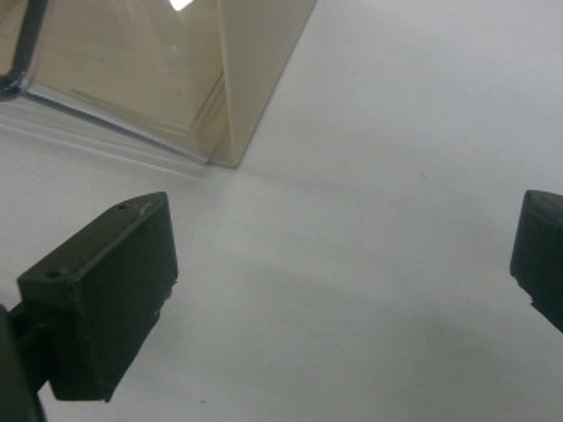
Operator: Please tell me the depth of the spot at <542, 160> as seen from the camera.
A: 4.0 in
B: 5.9 in
Robot: B
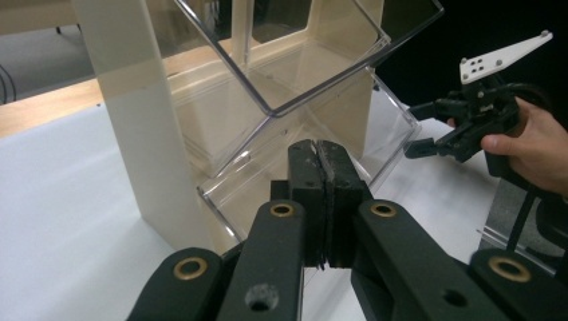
Operator: Please tell me the depth of the spot at <381, 260> as seen from the camera.
A: 3.8 in
B: 1.0 in
C: 2.4 in
D: 1.5 in
Robot: C
